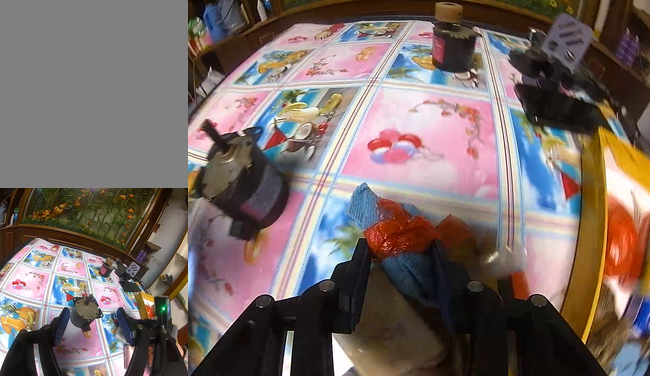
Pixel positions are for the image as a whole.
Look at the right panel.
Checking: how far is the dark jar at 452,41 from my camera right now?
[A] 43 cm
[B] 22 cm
[B]
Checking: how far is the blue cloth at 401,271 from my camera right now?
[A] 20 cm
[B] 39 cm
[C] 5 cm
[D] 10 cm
[D]
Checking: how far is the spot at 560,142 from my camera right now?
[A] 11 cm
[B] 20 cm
[B]
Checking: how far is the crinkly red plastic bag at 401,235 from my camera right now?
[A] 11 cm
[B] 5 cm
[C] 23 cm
[A]
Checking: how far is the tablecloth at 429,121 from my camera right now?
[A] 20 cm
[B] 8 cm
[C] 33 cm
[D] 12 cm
[A]
